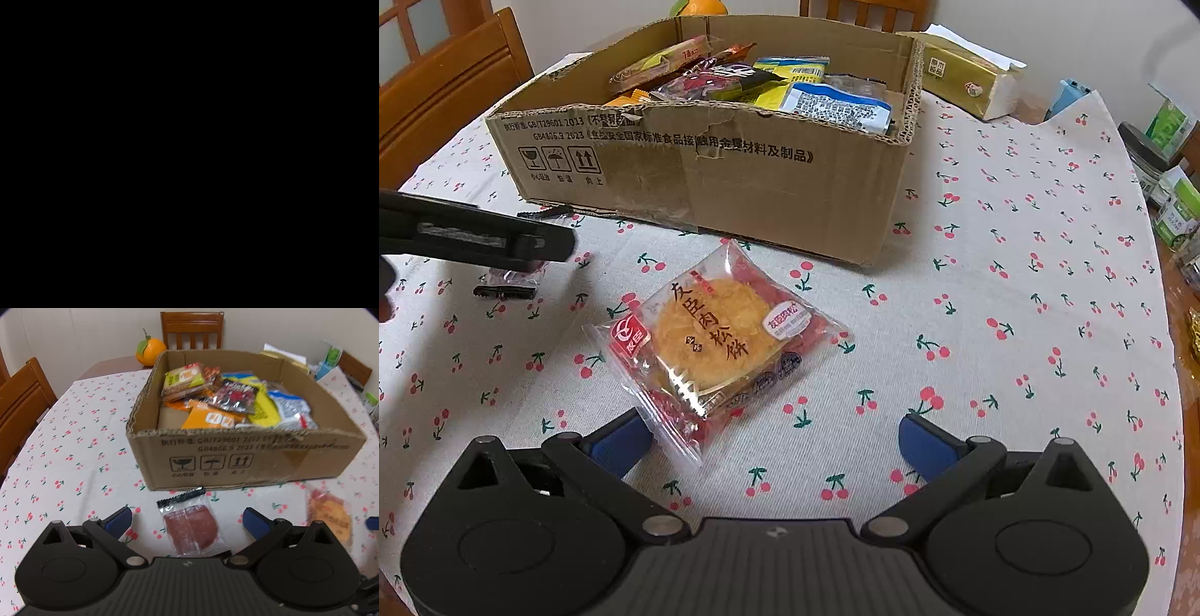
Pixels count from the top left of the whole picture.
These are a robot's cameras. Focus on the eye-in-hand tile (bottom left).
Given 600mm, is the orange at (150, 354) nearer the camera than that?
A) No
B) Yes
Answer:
B) Yes
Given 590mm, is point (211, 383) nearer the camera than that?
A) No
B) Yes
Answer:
B) Yes
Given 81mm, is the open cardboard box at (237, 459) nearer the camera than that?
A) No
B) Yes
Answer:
A) No
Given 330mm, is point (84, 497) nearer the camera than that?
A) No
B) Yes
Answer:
B) Yes
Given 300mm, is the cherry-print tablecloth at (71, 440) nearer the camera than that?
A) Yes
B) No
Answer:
A) Yes
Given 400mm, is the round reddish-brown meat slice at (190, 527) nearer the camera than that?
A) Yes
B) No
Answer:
A) Yes
